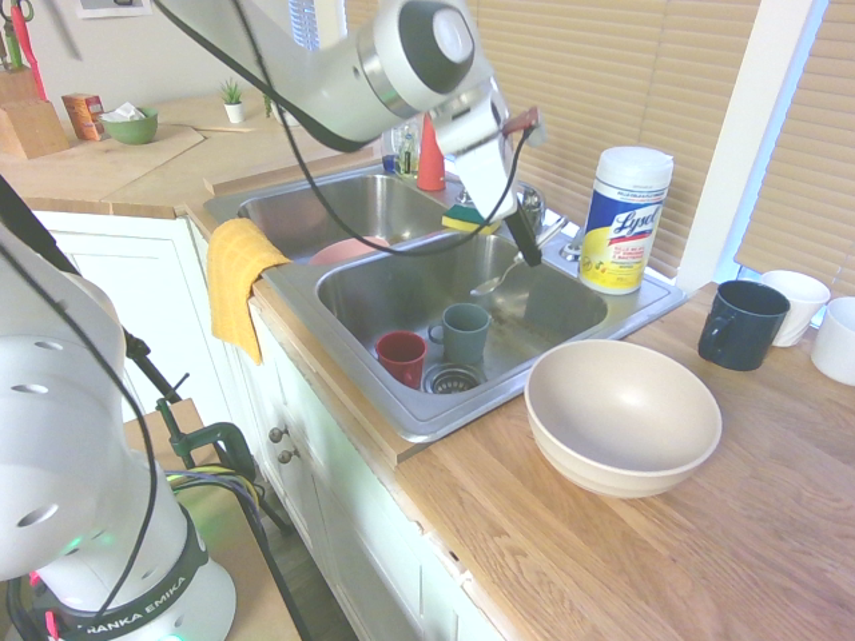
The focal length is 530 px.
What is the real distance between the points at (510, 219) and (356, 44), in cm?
26.1
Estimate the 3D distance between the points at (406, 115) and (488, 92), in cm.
10.4
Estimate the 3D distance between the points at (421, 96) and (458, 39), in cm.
6.1
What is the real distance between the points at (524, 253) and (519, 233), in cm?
3.0
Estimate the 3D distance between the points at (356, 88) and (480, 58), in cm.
15.0
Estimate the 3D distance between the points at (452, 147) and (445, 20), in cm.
11.4
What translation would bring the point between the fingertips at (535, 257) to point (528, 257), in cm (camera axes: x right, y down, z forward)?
-1.0, 0.1, -0.9
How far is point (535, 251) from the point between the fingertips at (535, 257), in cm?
1.6
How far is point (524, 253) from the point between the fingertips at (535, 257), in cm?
2.0
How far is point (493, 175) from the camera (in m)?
0.532
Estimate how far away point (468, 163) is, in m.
0.535
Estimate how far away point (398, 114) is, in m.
0.500
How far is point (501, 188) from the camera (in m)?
0.536
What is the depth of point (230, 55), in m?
0.429
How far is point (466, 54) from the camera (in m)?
0.484
